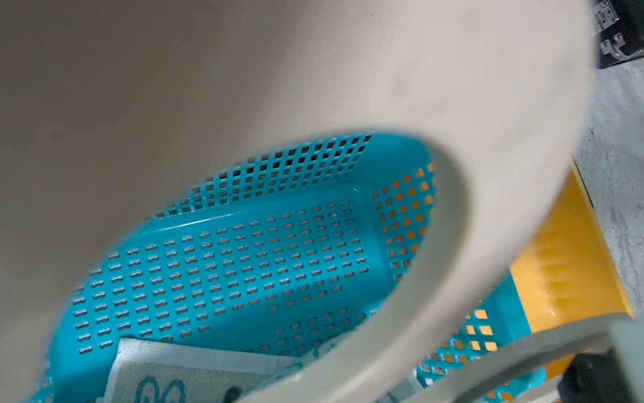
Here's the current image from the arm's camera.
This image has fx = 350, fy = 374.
Is point (599, 26) more distant from the camera than 20 cm? Reply YES or NO. YES.
Please tell me the depth of point (155, 336) as seen from the camera. (in cm) Just the number. 27.4
What's the as-the-crow-flies distance from point (213, 287) to point (280, 214), in cm? Just the number. 8.5
Would point (121, 261) be more than 40 cm from the camera in this shot? Reply YES or NO. NO.
What is the depth value of point (222, 351), in cm? Just the number. 28.4
Checking: how far is point (340, 198) from my camera right now, in cm? Just the number. 34.9
Estimate the true distance between point (121, 261) and point (155, 336). (in cm) Just the number. 6.5
From the camera, how far is point (280, 214), in cm? Just the number. 32.6
